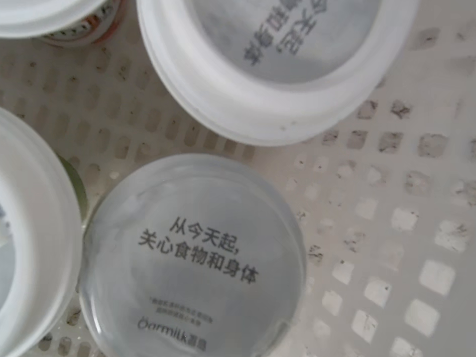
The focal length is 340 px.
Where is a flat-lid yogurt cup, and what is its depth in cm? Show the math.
Location: (194, 273)
Edge pixels: (95, 344), (284, 200)
Size in the image = sqrt((284 - 95)**2 + (344 - 200)**2) = 238 px
Actual size ~ 7.2 cm
Depth = focal length * actual size / size in the image = 340 * 7.2 / 238 = 10.3 cm
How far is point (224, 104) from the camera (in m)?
0.075
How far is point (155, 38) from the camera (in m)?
0.073
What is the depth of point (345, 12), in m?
0.071
